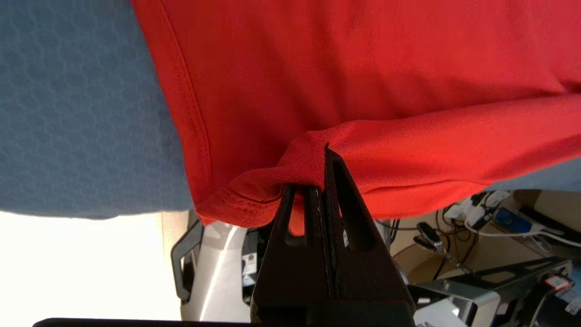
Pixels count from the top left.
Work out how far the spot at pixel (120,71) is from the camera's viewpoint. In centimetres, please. roughly 12.5 centimetres
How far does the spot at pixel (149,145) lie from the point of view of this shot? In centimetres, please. roughly 15.1 centimetres
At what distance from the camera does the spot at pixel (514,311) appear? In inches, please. roughly 19.9 inches
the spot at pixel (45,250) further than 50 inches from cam no
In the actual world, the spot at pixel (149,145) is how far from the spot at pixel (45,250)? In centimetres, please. roughly 79.1 centimetres
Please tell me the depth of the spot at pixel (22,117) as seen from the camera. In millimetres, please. roughly 129 millimetres
